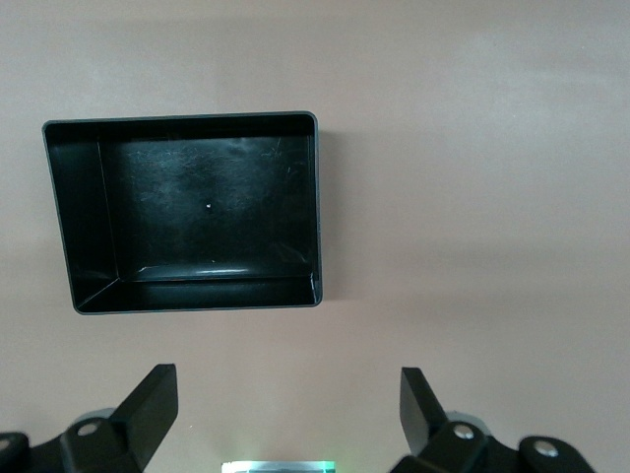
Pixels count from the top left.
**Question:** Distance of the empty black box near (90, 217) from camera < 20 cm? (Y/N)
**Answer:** N.

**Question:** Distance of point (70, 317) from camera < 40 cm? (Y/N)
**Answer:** N.

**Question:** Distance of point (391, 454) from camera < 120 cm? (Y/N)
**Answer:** Y.

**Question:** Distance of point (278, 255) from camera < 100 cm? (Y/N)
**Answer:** Y.

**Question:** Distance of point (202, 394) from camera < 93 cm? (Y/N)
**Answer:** Y.

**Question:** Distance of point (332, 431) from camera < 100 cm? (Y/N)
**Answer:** Y.

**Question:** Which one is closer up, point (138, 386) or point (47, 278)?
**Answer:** Point (138, 386).

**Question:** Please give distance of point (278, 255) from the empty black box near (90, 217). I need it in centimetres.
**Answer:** 26.1 cm.

